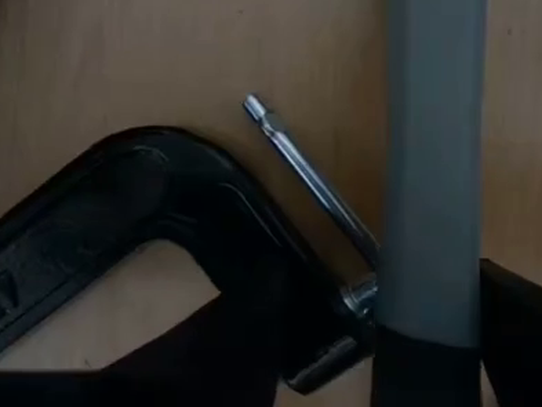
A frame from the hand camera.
point x=57, y=105 compared to point x=414, y=319, nearer ... point x=414, y=319
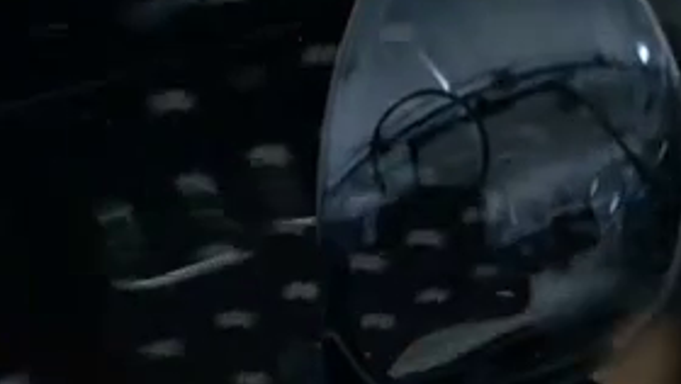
point x=563, y=375 compared to point x=249, y=76, nearer ... point x=563, y=375
